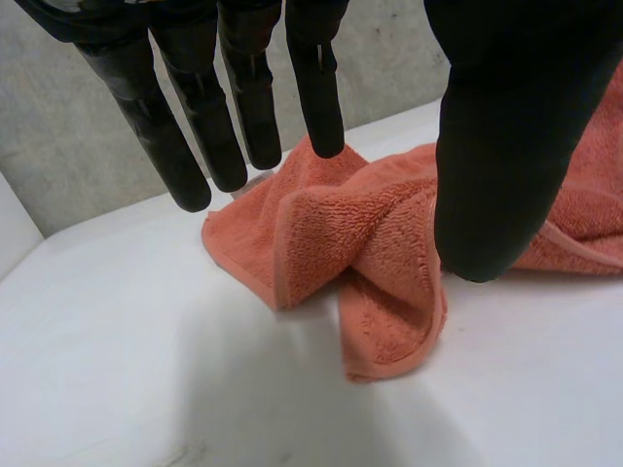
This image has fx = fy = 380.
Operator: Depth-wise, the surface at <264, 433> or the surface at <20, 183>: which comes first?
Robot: the surface at <264, 433>
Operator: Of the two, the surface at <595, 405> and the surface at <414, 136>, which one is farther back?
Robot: the surface at <414, 136>
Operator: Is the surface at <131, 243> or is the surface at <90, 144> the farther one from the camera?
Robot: the surface at <90, 144>
